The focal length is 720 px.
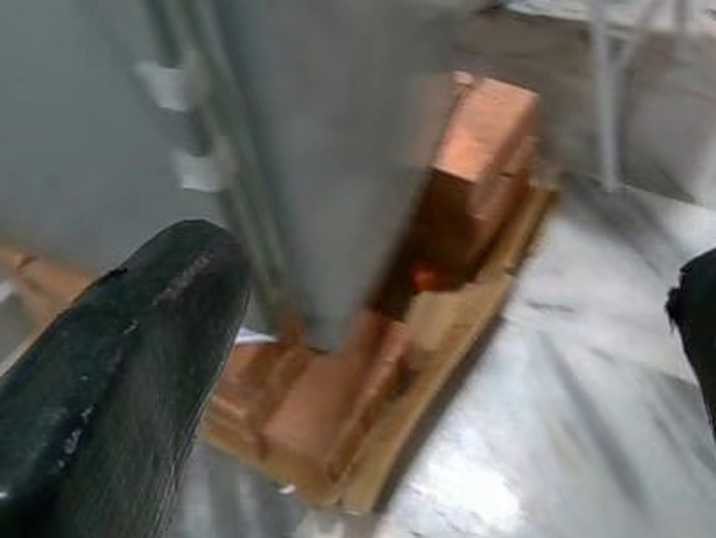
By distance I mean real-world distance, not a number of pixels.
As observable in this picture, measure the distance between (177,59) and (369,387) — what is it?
50.7cm

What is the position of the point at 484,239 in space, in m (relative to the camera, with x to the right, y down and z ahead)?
(0.176, -0.042, 0.983)

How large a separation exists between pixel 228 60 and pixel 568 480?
0.625 m

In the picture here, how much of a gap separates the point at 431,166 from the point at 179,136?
0.451 m

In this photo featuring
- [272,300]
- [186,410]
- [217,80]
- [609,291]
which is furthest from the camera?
[609,291]

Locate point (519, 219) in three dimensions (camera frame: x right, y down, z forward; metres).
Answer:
(0.236, -0.072, 1.028)

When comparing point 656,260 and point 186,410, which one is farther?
point 656,260

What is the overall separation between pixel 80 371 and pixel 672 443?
90.5 centimetres

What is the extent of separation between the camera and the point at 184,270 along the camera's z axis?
0.286ft

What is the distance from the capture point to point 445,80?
91.1 centimetres

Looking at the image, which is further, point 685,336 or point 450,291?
point 450,291

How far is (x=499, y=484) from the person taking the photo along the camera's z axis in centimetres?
84.3

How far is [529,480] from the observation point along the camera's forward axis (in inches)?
33.11

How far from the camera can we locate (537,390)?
908 mm

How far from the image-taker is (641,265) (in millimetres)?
1012

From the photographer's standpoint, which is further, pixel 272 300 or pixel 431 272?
pixel 431 272

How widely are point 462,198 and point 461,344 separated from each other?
0.186 metres

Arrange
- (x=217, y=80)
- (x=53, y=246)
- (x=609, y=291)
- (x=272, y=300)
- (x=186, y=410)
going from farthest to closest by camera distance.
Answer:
(x=609, y=291), (x=53, y=246), (x=272, y=300), (x=217, y=80), (x=186, y=410)

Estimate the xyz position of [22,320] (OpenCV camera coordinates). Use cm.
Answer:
(-46.1, 7.0, 102.3)

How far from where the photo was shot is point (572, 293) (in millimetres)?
993

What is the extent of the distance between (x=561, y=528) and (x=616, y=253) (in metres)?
0.416

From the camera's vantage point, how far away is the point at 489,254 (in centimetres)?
100.5

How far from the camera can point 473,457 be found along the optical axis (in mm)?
865
